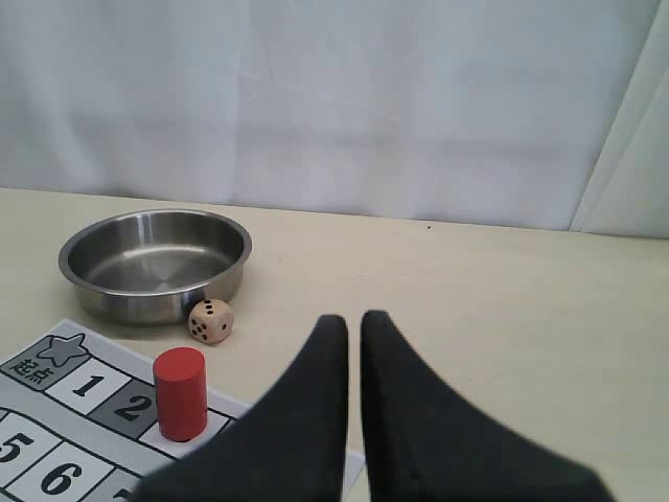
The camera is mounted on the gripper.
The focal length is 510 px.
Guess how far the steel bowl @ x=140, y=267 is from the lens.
55.6 cm.
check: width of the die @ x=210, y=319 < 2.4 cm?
No.
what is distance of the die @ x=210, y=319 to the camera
44.0 cm.
